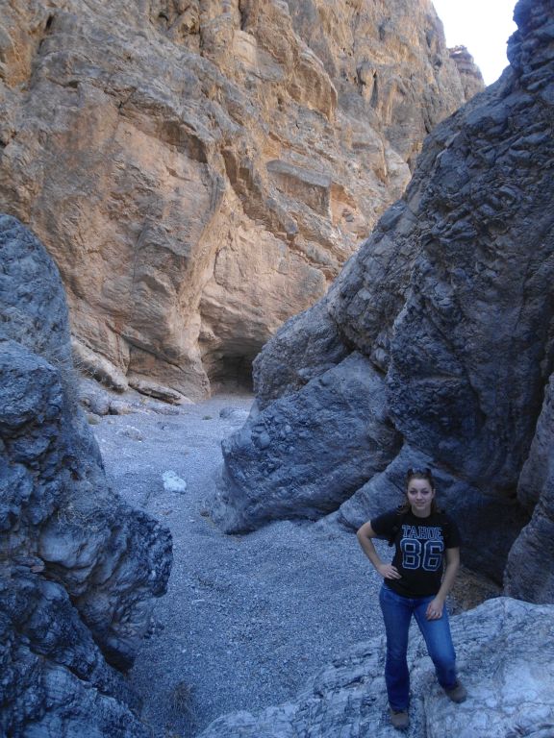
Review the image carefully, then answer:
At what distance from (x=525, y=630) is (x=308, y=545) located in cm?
341

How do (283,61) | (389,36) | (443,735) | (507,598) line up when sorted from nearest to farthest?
(443,735)
(507,598)
(283,61)
(389,36)

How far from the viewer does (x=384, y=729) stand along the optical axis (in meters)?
2.58

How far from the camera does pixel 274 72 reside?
21.4 metres

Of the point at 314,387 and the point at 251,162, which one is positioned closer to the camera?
the point at 314,387

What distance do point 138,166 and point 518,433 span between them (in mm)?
14526

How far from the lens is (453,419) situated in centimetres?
512

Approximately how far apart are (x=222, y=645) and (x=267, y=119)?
2155cm

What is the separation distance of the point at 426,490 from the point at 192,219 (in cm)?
1542

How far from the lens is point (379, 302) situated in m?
6.59

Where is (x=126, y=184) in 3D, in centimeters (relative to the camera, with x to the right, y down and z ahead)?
(-481, -591, 1521)

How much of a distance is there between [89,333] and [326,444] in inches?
440

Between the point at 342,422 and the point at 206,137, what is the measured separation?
13.6m

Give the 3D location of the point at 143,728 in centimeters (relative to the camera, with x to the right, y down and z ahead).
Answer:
(-83, 225, 297)

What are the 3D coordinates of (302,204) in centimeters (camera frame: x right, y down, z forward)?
(113, -734, 2120)

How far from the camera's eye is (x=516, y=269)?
4133mm

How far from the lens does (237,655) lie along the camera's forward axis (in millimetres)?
4227

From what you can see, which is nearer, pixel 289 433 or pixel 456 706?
pixel 456 706

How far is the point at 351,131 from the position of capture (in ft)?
83.9

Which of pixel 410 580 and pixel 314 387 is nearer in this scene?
pixel 410 580

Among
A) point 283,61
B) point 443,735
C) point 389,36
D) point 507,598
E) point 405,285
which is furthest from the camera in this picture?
point 389,36

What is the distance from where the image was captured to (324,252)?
20906 mm

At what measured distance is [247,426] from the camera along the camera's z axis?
7.61 m
